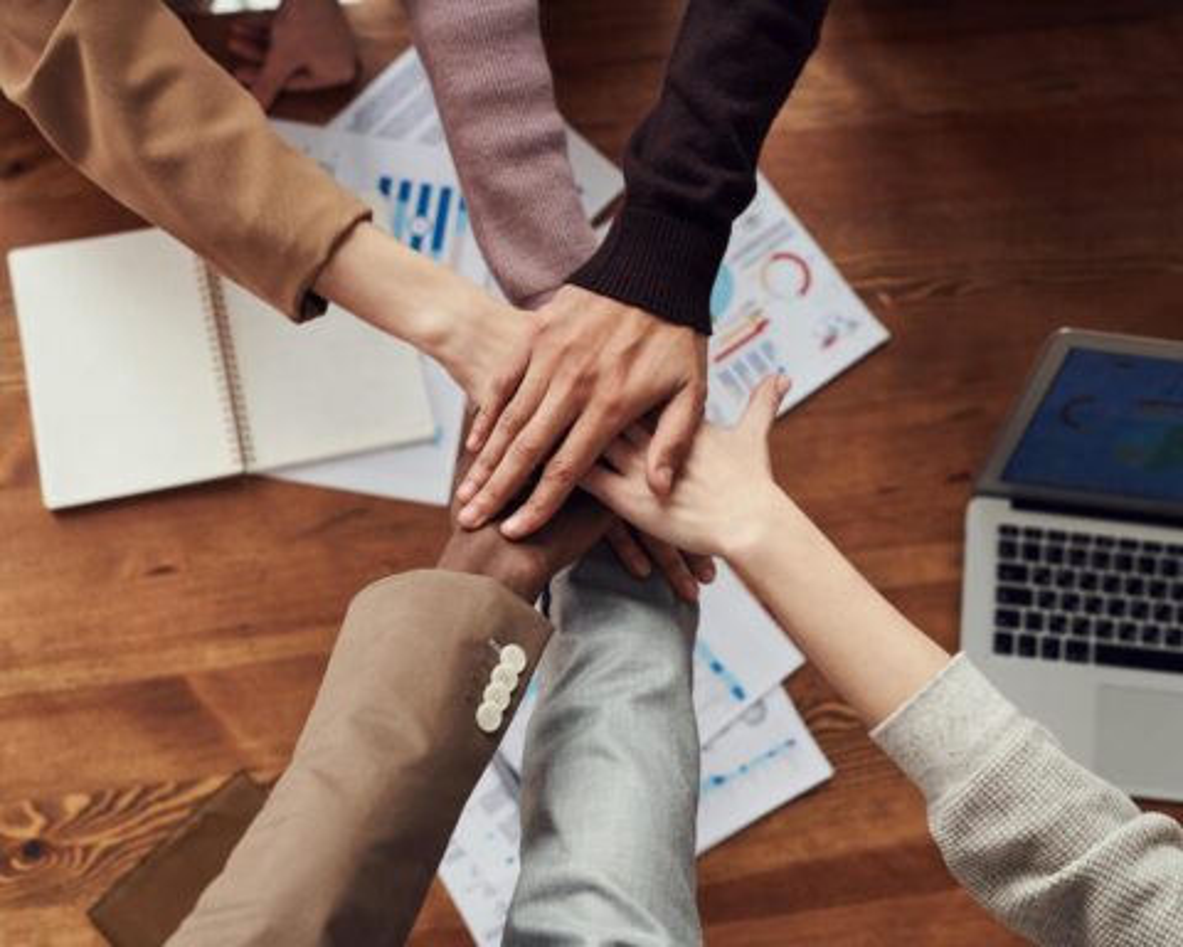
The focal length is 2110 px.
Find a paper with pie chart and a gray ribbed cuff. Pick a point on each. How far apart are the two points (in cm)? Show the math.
Paper with pie chart: at (780, 311), depth ≈ 154.9 cm
Gray ribbed cuff: at (945, 728), depth ≈ 123.9 cm
Gap across the image ≈ 27.7 cm
Depth gap = 154.9 - 123.9 = 31.0 cm
Total distance = √(gap across the image² + depth gap²) = √(27.7² + 31.0²) = 41.6 cm
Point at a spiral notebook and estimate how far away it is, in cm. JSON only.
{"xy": [191, 373], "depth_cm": 150.4}
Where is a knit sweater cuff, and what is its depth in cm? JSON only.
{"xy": [656, 265], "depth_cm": 137.9}
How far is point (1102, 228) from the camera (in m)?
1.566
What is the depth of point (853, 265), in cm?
155.7
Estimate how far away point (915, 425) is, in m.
1.535
